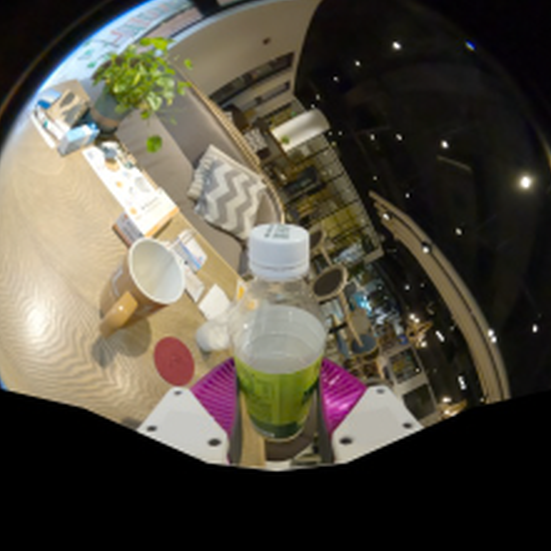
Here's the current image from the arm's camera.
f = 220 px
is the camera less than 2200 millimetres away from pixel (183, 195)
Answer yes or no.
yes
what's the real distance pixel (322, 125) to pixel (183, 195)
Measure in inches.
~184.7 inches
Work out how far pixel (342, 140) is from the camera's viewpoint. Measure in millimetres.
~4629 millimetres
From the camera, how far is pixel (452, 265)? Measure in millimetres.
~2859 millimetres
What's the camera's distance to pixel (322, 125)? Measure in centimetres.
~415.0 centimetres
